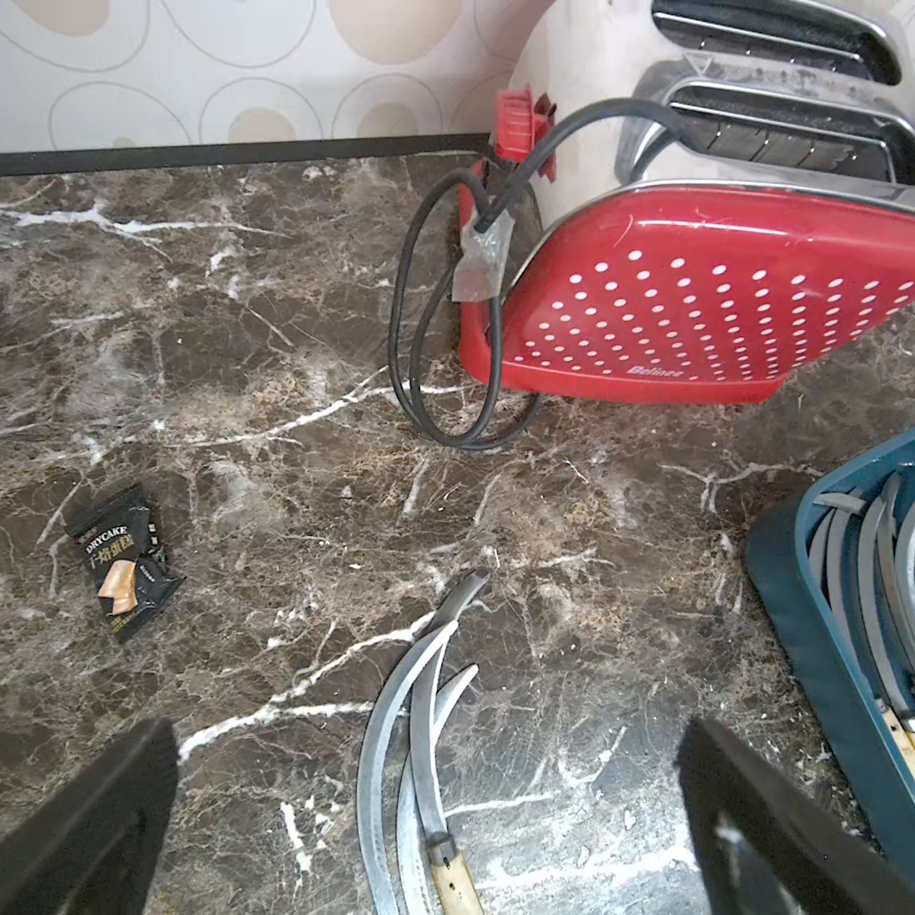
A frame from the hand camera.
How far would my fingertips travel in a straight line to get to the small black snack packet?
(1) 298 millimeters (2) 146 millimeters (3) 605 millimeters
(1) 298 millimeters
